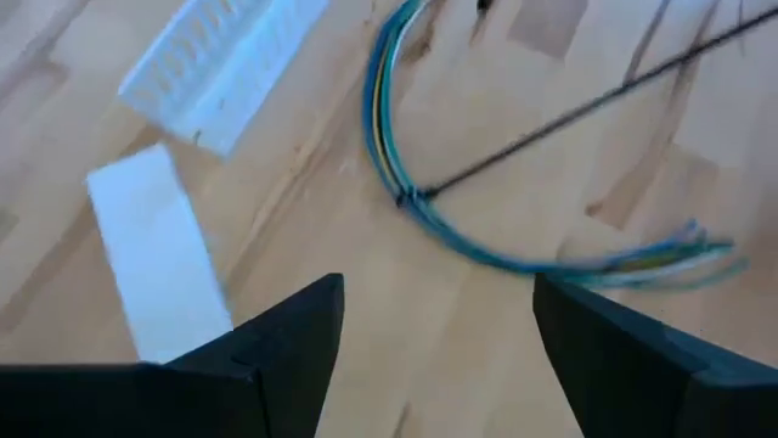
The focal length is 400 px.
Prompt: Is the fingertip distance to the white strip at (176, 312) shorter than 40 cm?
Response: yes

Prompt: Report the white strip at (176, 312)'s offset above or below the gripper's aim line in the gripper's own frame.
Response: down: 7.3 cm

